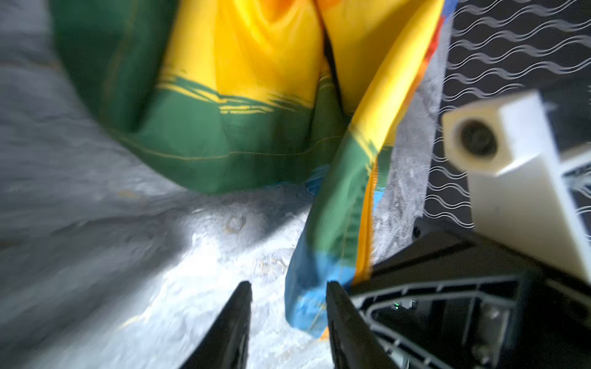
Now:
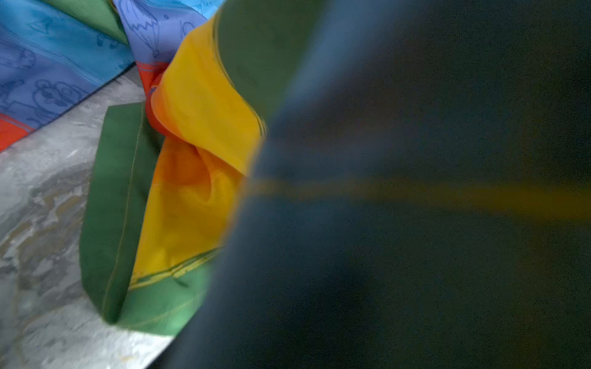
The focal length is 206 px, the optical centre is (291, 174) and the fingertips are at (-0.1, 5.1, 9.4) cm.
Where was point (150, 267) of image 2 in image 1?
[196, 72]
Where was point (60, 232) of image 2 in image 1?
out of view
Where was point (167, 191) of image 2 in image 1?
out of view
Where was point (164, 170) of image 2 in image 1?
out of view
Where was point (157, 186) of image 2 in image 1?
out of view
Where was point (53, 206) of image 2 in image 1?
out of view
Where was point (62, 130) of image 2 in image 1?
out of view
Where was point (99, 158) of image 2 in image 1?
out of view
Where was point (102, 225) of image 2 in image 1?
out of view
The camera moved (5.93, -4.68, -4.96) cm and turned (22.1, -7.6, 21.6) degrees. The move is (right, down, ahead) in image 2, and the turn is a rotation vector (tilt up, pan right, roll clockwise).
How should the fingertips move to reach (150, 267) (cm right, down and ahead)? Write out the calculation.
Same point in image 1: (196, 72)
Lens distortion: small, but non-square pixels can throw off triangulation
Estimated depth ~ 13.0 cm
Right of the camera ~ -8.9 cm
Down from the camera ~ 5.5 cm
Offset = (right, down, depth) - fingertips = (-8.9, 5.5, 13.0) - (-0.1, 5.1, 9.4) = (-8.8, 0.4, 3.6) cm
Between the fingers? no
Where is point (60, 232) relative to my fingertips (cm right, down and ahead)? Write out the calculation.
Same point in image 1: out of view, so can't triangulate
Estimated depth ~ 12.7 cm
Right of the camera ~ -14.3 cm
Down from the camera ~ 3.4 cm
Offset = (right, down, depth) - fingertips = (-14.3, 3.4, 12.7) - (-0.1, 5.1, 9.4) = (-14.2, -1.7, 3.3) cm
Between the fingers? no
